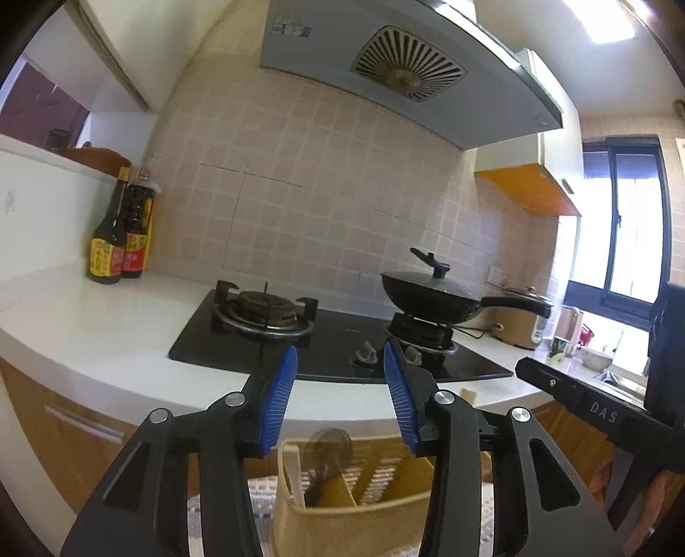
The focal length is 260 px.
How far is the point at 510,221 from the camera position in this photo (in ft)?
3.675

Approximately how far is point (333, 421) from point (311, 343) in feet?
0.725

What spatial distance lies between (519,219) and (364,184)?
36.38 inches

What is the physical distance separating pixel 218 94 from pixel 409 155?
0.719 m

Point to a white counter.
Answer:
(107, 325)

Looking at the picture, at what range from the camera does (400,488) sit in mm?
207

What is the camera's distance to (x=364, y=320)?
765 mm

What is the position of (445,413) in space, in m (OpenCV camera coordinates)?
(0.033, 0.041, 0.072)

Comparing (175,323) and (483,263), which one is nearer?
(175,323)

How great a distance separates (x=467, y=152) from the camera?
961 millimetres

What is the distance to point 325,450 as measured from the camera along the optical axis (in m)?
0.177

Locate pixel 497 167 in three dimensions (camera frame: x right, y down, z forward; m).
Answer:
(0.640, -0.479, 0.870)

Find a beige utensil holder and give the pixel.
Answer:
(355, 514)

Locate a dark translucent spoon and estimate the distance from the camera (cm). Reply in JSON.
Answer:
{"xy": [329, 449], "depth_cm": 17.7}

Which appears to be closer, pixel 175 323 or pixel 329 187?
pixel 175 323

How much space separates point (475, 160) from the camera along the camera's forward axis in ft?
3.227

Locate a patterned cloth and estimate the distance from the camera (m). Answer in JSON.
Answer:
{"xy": [261, 489], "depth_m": 0.234}

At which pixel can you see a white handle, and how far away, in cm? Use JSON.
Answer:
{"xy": [296, 471], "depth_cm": 15.1}

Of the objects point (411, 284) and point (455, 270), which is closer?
point (411, 284)

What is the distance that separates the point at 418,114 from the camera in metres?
0.816

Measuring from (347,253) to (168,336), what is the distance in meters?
0.633

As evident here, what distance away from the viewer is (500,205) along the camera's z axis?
1.077 metres
